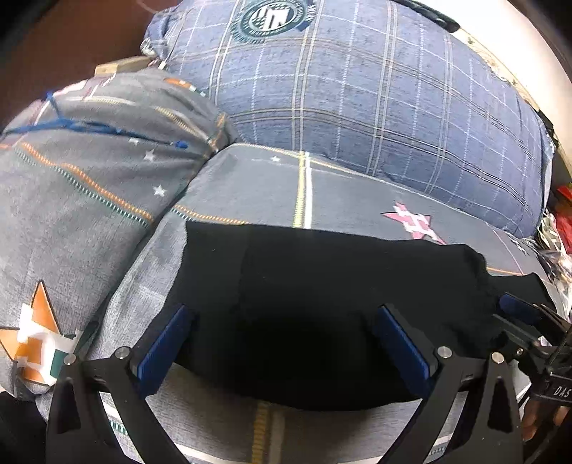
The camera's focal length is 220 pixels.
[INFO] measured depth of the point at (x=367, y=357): 12.0 centimeters
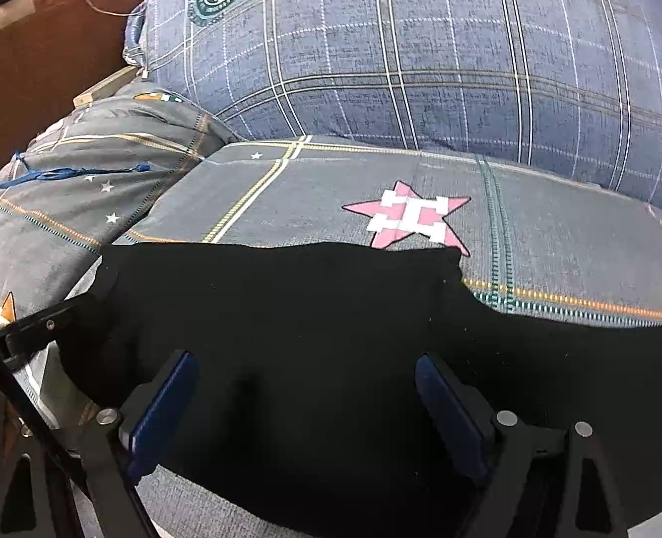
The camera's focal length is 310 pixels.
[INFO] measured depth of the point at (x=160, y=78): 40.0 centimeters
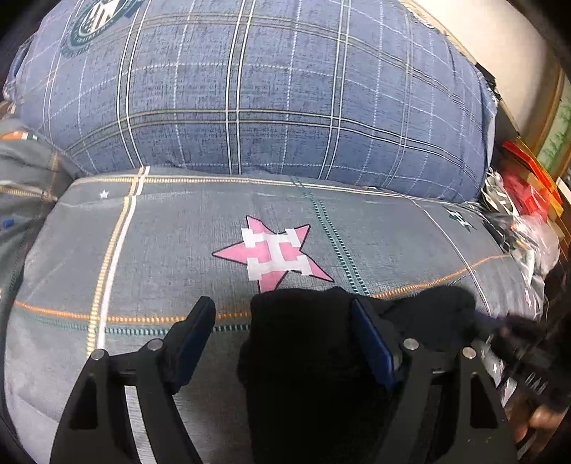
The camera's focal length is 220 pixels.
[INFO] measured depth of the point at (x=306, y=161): 34.7 centimeters
